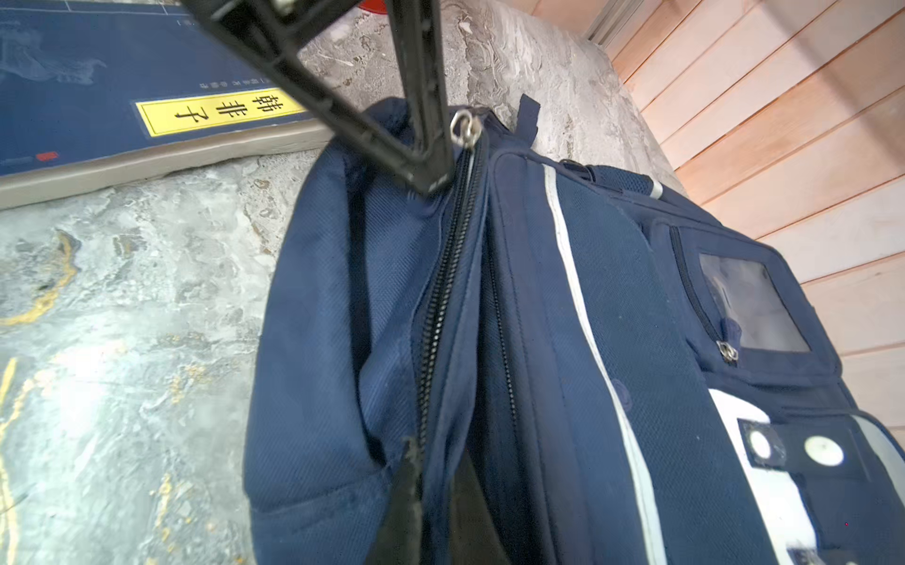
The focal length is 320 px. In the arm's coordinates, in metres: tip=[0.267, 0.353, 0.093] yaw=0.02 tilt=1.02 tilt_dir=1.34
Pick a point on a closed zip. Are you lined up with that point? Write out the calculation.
Closed zip: at (441, 302)
Spot straight below the gripper: (427, 456)
Offset right in the image ≈ 0.000 m
Offset up in the image ≈ 0.042 m
Image right, in the arm's axes = (cos(yaw), sin(yaw)) = (cos(0.02), sin(0.02)) = (1.000, 0.020)
Image up, in the arm's axes = (-sin(yaw), cos(yaw)) = (-0.020, 1.000)
Move = offset right × image right + offset up × image up = 0.000 × (1.000, 0.020) + 0.042 × (-0.020, 1.000) = (-0.001, 0.042) m
Goal = tip + move = (0.267, 0.353) + (-0.001, 0.042) = (0.266, 0.395) m
Length of the move = √((-0.001)² + 0.042²) = 0.042 m
Lined up (within 0.02 m)? 0.042 ≥ 0.02, so no
